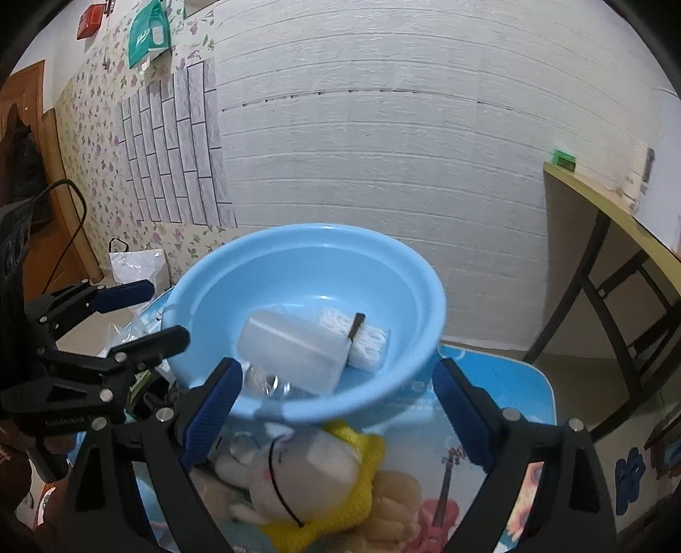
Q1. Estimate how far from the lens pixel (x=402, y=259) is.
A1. 27.4 centimeters

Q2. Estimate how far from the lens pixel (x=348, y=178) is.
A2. 63.2 centimeters

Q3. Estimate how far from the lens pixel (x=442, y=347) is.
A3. 28.4 centimeters

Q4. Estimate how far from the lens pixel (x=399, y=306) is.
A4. 26.6 centimeters

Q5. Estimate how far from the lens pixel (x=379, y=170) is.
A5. 59.5 centimeters

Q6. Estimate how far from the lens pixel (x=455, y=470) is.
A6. 16.9 centimeters

